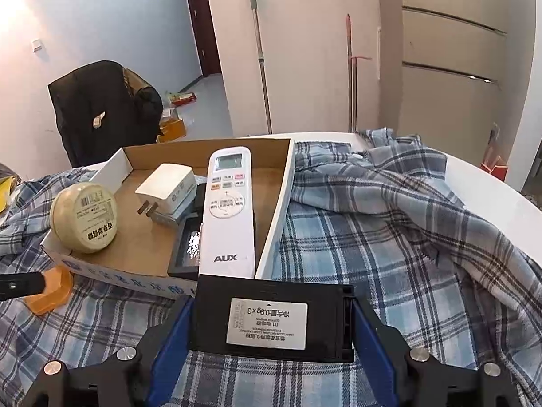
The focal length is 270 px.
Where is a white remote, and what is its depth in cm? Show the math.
Position in the image: (227, 217)
Edges: (203, 212), (253, 212)
Size in pixels = 253 - 203 = 50 px
Physical size ~ 4.0 cm
Distance = focal length * physical size / size in pixels = 270 * 4.0 / 50 = 21.6 cm
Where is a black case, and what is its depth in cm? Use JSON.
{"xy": [271, 319], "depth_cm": 10.3}
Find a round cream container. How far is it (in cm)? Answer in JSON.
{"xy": [85, 217], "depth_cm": 21.5}
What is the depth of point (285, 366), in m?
0.16
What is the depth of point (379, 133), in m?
0.34
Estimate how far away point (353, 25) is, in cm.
112.2
